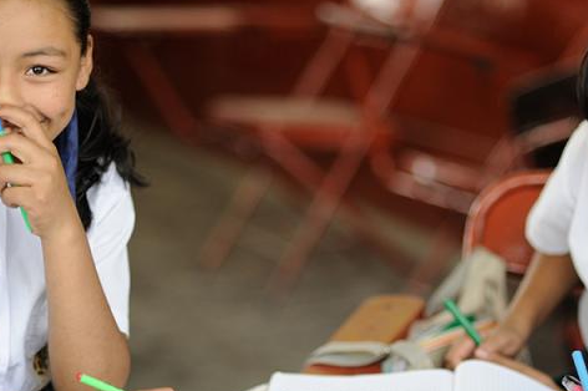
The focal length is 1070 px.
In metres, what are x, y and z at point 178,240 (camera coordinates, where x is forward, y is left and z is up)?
(4.38, 0.47, -0.18)

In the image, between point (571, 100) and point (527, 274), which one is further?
point (571, 100)

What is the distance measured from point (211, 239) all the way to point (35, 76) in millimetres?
2973

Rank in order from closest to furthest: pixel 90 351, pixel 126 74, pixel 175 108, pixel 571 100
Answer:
pixel 90 351
pixel 571 100
pixel 175 108
pixel 126 74

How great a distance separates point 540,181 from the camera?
2.03 metres

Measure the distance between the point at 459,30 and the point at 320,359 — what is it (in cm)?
237

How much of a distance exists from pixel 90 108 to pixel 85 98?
19 millimetres

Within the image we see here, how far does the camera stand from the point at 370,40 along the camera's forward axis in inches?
162

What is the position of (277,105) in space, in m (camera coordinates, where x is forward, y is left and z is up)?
(3.94, 0.06, 0.33)

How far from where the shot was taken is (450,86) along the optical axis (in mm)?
3956

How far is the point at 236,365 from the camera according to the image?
128 inches

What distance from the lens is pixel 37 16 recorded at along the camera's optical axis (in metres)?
1.40

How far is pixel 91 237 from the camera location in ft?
5.09

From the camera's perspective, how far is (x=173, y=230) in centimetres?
450

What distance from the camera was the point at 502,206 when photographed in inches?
80.9

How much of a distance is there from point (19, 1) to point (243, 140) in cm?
219

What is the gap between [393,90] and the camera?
11.8 feet

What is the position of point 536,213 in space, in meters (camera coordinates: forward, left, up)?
(1.83, -0.42, -0.03)

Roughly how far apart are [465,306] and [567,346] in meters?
0.35

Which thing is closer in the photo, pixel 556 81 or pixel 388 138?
pixel 556 81

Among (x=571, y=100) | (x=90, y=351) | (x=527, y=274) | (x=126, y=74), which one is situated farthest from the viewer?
(x=126, y=74)

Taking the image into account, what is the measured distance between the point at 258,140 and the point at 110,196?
77.5 inches

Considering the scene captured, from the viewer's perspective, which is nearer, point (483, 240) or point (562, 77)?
point (483, 240)
